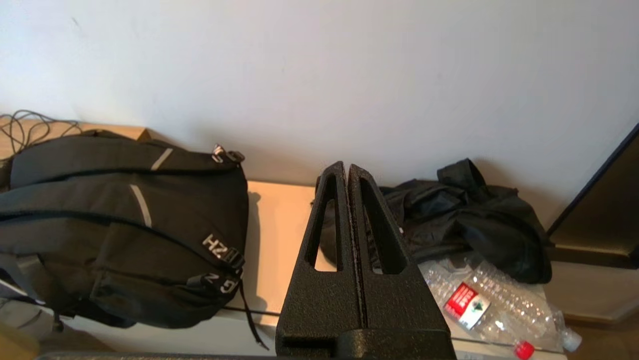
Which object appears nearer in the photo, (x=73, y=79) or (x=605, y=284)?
(x=73, y=79)

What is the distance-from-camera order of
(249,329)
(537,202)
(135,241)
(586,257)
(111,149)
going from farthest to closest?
(586,257)
(537,202)
(249,329)
(111,149)
(135,241)

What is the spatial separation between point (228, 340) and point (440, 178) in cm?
58.3

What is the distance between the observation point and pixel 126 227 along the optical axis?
49.2 cm

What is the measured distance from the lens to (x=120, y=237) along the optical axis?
48.8 cm

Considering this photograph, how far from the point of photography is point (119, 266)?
1.573 ft

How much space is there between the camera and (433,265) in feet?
2.123

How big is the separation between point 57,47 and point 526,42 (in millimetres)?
880

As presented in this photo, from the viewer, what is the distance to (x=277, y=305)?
24.98 inches

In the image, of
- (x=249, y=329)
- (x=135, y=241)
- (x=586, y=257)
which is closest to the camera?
(x=135, y=241)

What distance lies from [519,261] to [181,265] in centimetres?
59.4

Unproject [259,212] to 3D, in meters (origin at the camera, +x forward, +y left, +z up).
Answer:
(0.790, 0.145, -0.064)

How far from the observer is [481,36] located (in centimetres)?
52.9

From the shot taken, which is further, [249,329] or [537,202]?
[537,202]

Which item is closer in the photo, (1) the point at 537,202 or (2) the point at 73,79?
(2) the point at 73,79

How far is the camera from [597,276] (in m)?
0.963

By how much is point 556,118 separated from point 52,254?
879 mm

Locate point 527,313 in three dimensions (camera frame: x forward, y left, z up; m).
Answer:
(0.599, -0.386, -0.237)

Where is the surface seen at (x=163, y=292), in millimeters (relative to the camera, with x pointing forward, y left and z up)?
(483, 233, -158)

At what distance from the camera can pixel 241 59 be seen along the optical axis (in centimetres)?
61.9

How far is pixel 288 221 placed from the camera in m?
0.771

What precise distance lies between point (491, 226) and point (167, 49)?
2.284ft

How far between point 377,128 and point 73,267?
581mm
